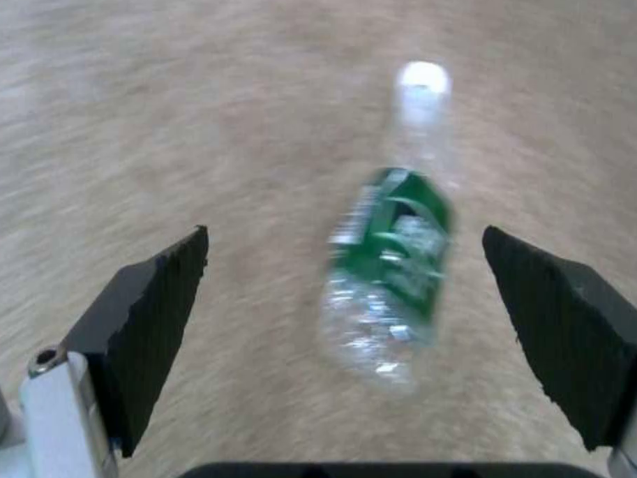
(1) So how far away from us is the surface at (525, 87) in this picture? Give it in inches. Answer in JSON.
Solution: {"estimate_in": 10.1}
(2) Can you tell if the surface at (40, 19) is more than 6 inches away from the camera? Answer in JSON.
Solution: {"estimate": true}
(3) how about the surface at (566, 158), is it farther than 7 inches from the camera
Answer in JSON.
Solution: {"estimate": true}
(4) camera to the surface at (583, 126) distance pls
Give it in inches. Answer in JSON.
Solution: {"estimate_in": 10.1}
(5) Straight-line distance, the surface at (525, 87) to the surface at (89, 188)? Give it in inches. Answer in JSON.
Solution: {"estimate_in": 11.5}
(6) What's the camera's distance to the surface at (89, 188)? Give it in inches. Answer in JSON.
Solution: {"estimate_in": 6.6}
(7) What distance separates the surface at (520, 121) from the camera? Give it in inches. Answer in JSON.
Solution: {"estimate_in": 9.6}
